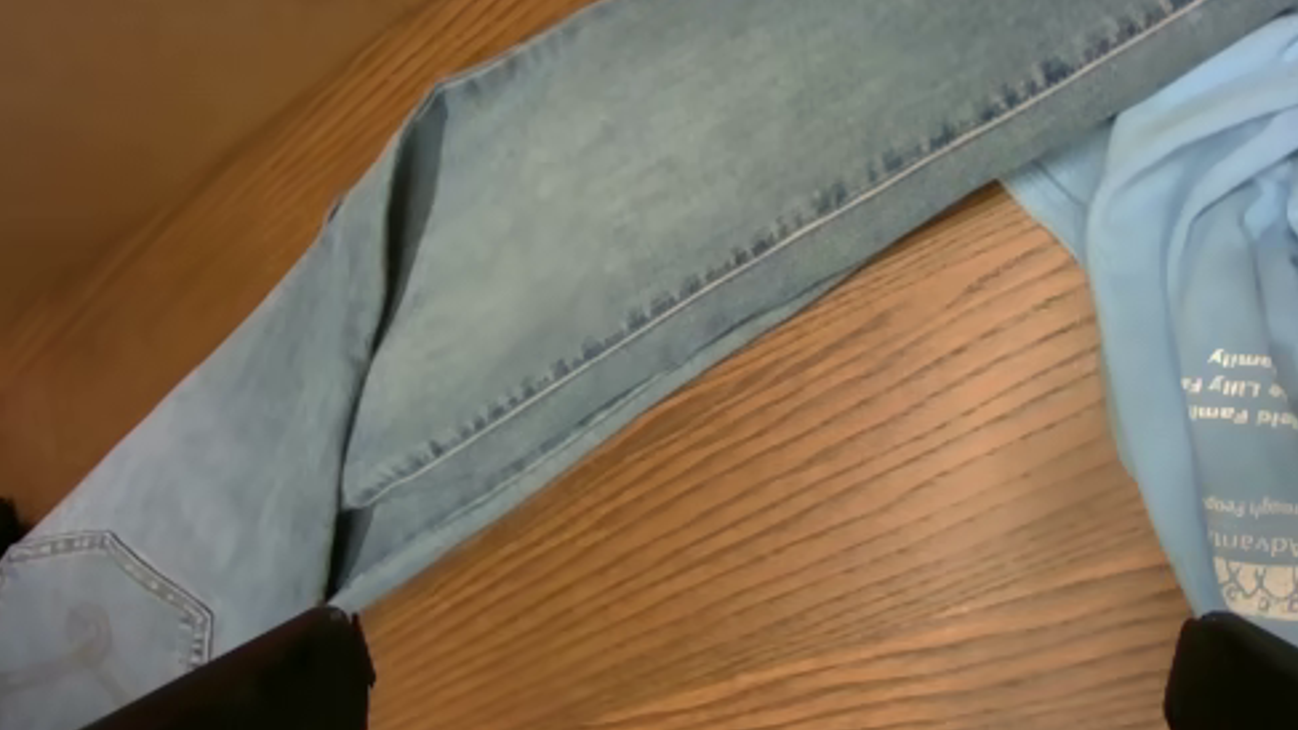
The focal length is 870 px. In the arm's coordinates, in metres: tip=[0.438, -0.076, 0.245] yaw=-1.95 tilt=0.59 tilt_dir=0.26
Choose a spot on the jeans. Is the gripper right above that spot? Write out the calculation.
Jeans: pixel (630, 187)
Going straight down, the gripper lands at: (1018, 456)
Offset right in the image ≈ -0.175 m
Offset up in the image ≈ 0.117 m
Image right, in the arm's axes = (cos(yaw), sin(yaw)) = (cos(-1.95), sin(-1.95)) = (-0.370, -0.929)
Image up, in the arm's axes = (-sin(yaw), cos(yaw)) = (0.929, -0.370)
Move = offset right · image right + offset up · image up = -0.175 · (-0.370, -0.929) + 0.117 · (0.929, -0.370) = (0.173, 0.119) m
New position = tip + move = (0.438, -0.076) + (0.173, 0.119) = (0.611, 0.043) m
Distance to move = √(0.173² + 0.119²) = 0.210 m
Lined up (within 0.02 m)? 0.210 ≥ 0.02, so no
